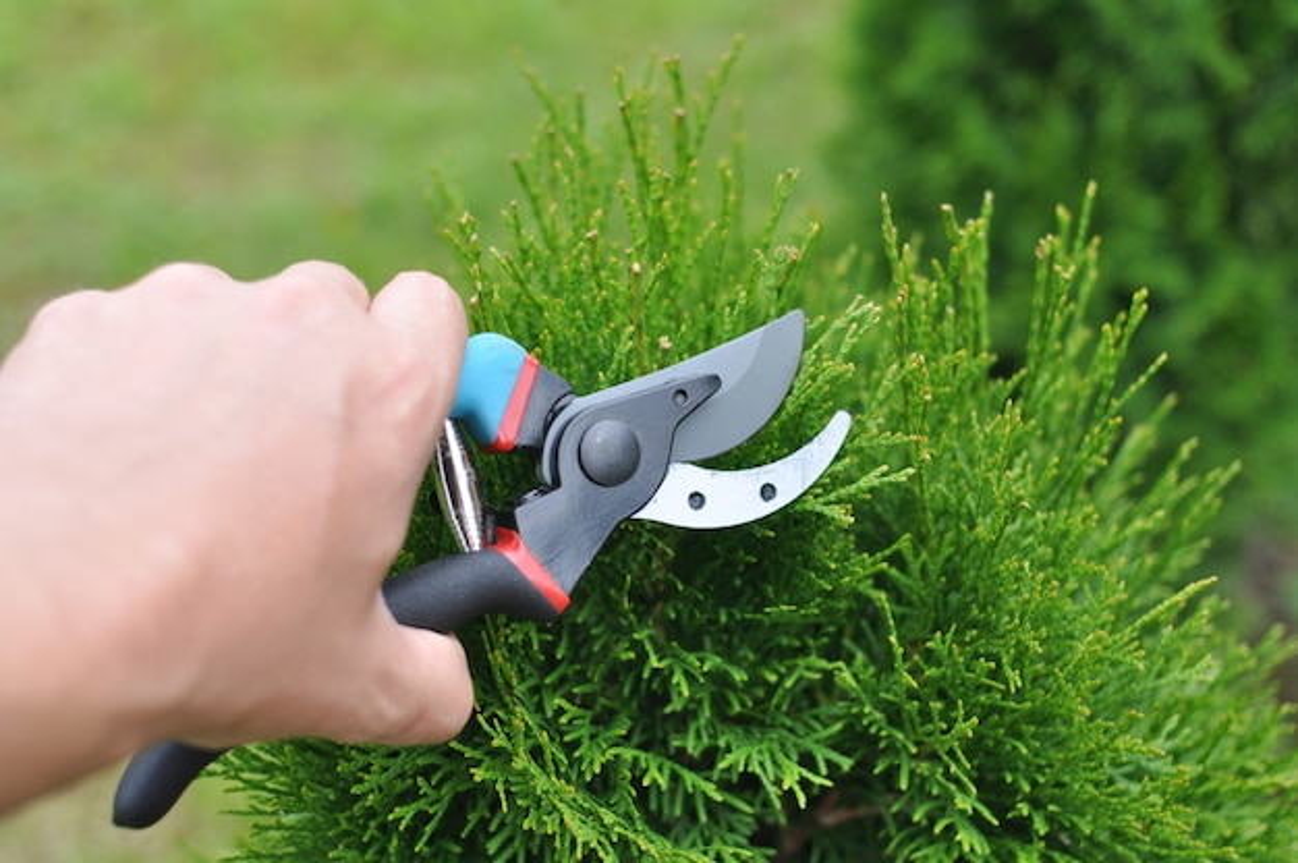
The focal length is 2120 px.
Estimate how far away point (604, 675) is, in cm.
57.6
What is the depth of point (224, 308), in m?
0.460
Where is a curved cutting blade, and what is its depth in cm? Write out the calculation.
Location: (728, 405)
Opposite edges: (542, 459), (801, 357)
Apparent span = sqrt((801 - 542)^2 + (459 - 357)^2) = 278 px
True span ≈ 7.0 cm
Distance = focal length * true span / apparent span = 2120 * 7.0 / 278 = 53.4 cm
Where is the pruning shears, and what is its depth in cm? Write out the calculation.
Location: (573, 492)
Opposite edges: (119, 785), (803, 330)
Apparent span = sqrt((803 - 119)^2 + (785 - 330)^2) = 822 px
True span ≈ 20.1 cm
Distance = focal length * true span / apparent span = 2120 * 20.1 / 822 = 51.8 cm
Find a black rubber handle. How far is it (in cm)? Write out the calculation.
Location: (407, 604)
Opposite edges: (113, 808), (515, 567)
Apparent span = sqrt((515 - 113)^2 + (808 - 567)^2) = 469 px
True span ≈ 11.1 cm
Distance = focal length * true span / apparent span = 2120 * 11.1 / 469 = 50.2 cm
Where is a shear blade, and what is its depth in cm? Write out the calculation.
Location: (743, 486)
Opposite edges: (633, 517), (847, 436)
Apparent span = sqrt((847 - 633)^2 + (517 - 436)^2) = 229 px
True span ≈ 5.7 cm
Distance = focal length * true span / apparent span = 2120 * 5.7 / 229 = 52.8 cm
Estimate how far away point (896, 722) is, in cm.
58.3
